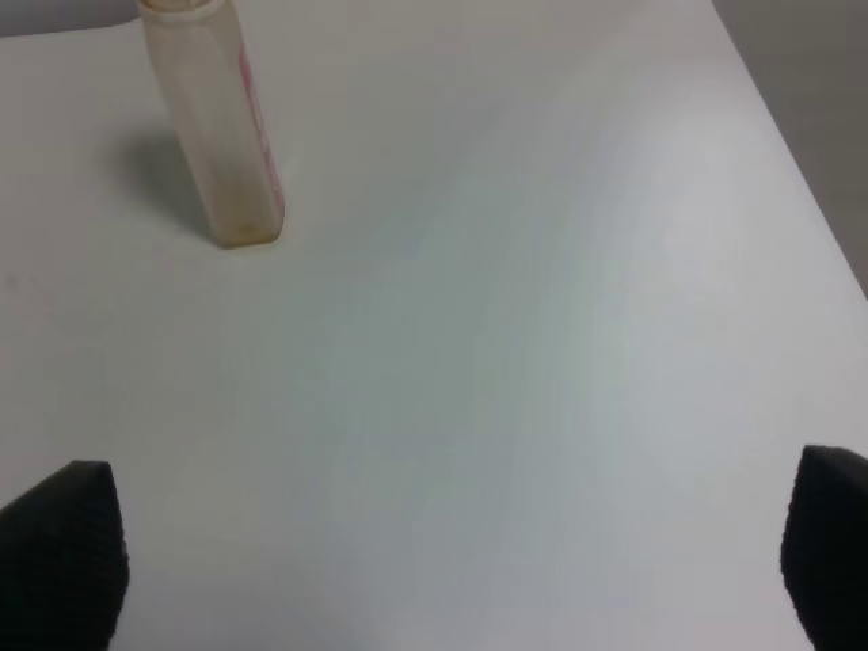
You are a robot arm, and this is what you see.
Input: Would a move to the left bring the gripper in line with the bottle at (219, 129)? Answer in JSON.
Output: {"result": true}
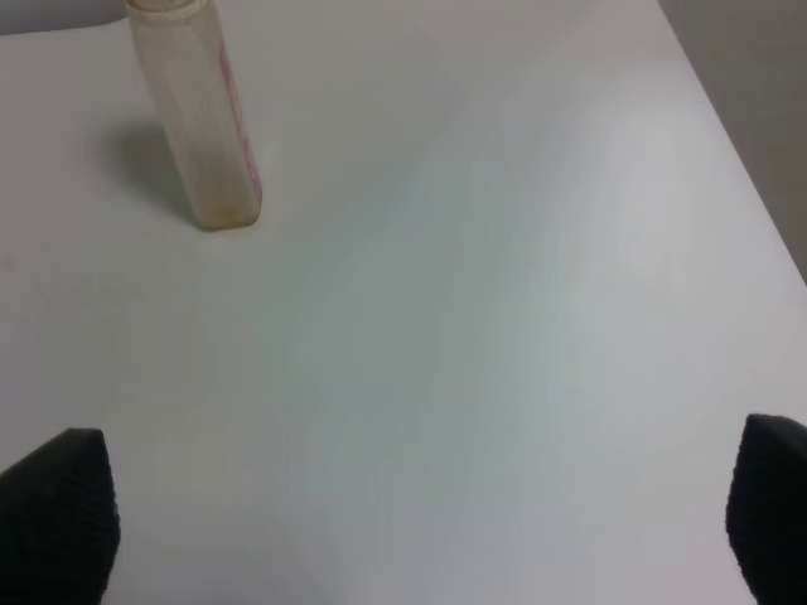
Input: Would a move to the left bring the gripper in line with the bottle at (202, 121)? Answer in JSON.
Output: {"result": true}
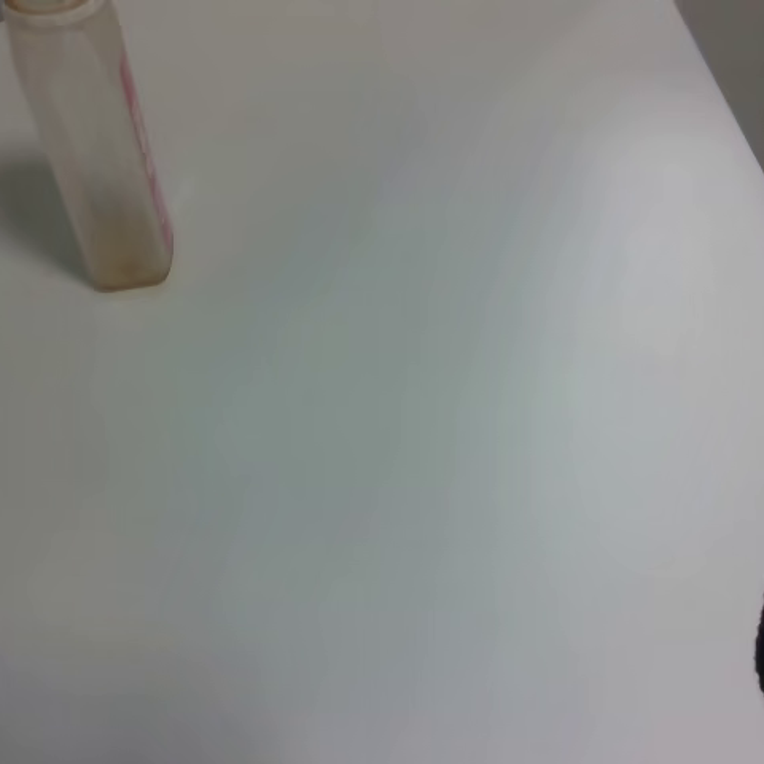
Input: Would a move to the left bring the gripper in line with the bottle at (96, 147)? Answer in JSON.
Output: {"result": true}
